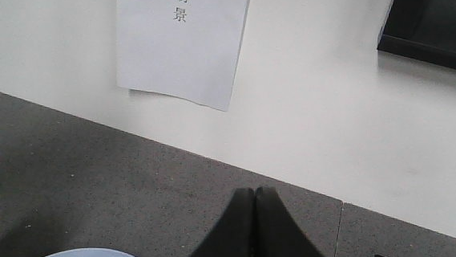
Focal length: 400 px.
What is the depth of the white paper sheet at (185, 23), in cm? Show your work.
Physical size ≈ 21.2 cm
Edge pixels: (117, 22), (243, 24)
Size in the image = sqrt((243 - 117)^2 + (24 - 22)^2) = 126 px
Distance from the camera = focal length * physical size / size in the image = 400 * 21.2 / 126 = 67.3 cm
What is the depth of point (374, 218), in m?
0.71
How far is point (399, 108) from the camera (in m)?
0.62
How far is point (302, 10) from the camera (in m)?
0.59
